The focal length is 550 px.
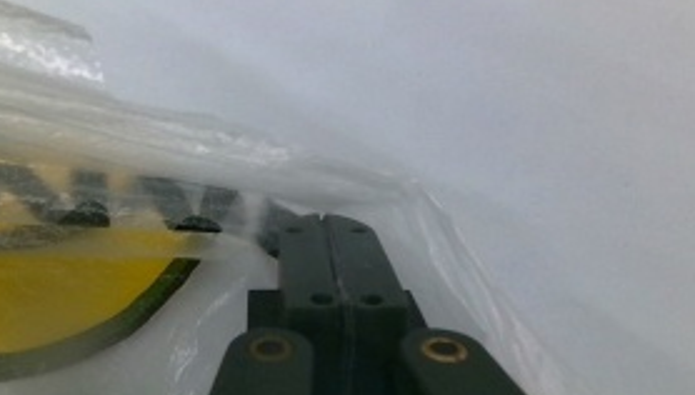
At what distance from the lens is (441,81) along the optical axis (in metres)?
0.14

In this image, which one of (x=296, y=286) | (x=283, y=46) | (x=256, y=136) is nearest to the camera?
(x=296, y=286)

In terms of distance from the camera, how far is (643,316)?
0.362 feet

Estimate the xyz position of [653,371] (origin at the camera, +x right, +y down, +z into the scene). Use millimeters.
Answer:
(55, 32, 106)

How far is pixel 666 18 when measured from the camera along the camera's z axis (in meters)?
0.15

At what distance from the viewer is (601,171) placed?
0.13 meters

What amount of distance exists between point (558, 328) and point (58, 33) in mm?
143

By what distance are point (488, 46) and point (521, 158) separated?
3.3cm

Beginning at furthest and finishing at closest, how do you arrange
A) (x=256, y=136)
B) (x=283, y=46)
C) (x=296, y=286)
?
(x=283, y=46), (x=256, y=136), (x=296, y=286)

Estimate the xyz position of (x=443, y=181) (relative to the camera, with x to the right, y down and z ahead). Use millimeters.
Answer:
(21, -3, 124)

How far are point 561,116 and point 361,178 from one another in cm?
5.1

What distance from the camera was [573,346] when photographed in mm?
102

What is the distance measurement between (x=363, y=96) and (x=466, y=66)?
0.086ft

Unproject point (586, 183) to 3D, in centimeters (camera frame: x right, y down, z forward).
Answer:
(5.0, -0.3, 12.4)

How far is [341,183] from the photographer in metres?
0.11

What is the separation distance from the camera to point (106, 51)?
142 millimetres

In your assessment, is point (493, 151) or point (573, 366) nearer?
point (573, 366)

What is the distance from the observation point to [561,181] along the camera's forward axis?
125 millimetres

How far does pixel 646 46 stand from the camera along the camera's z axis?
0.14m

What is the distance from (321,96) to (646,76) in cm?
7.6

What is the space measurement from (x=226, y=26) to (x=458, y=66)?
6.2 centimetres

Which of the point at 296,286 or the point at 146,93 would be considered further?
the point at 146,93
